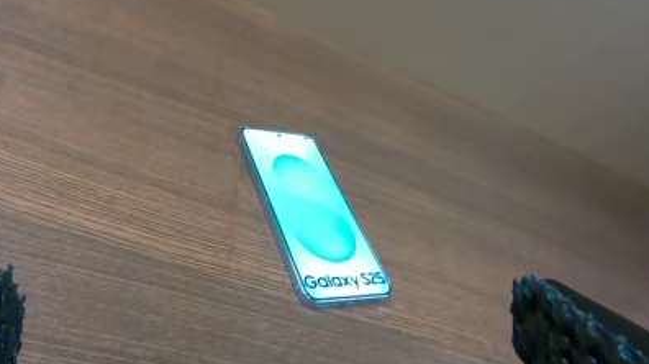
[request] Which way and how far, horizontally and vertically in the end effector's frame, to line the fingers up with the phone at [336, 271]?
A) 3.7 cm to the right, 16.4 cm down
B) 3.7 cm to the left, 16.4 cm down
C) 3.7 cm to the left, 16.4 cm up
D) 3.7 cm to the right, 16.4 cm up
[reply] A
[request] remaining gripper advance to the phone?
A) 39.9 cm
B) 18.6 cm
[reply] B
